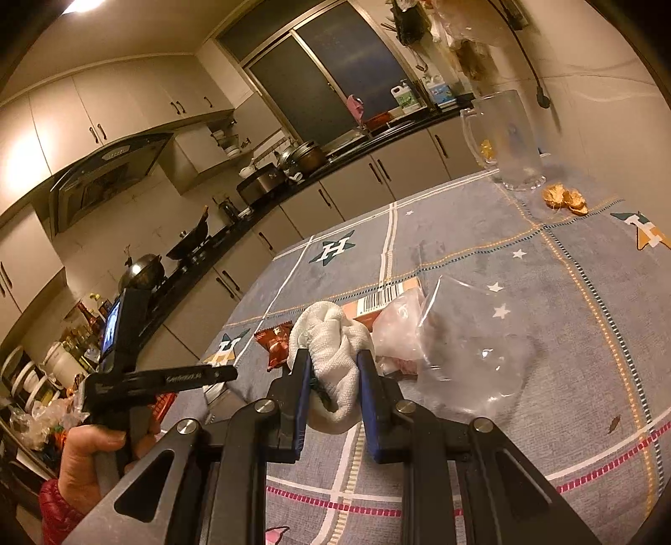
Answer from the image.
Guess how far point (320, 488) is from the lens. Answer: Depth: 14.6 centimeters.
Judging by depth only, is point (146, 144) nearer to the viewer than point (461, 412)? Return a boolean. Answer: false
Camera distance of point (366, 467)? Answer: It's roughly 14.6 centimeters from the lens.
Looking from the camera, how much further away is point (382, 170) than point (496, 354)? Answer: It's 120.4 centimeters farther away.
Please estimate how far point (461, 412) lies from point (320, 488). Answer: Approximately 11.4 centimeters.
I want to know how far point (178, 131) is from the camera. Answer: 132.5 centimeters or so.
